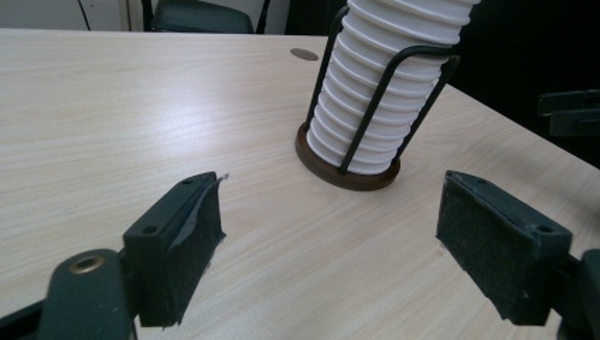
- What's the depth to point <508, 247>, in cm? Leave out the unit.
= 7.0
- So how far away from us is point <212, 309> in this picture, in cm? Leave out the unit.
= 16.9
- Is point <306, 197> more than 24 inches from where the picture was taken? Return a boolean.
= false
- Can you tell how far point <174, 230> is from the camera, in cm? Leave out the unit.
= 6.9
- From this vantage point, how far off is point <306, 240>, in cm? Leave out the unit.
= 22.1
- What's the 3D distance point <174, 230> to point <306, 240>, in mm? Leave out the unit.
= 159
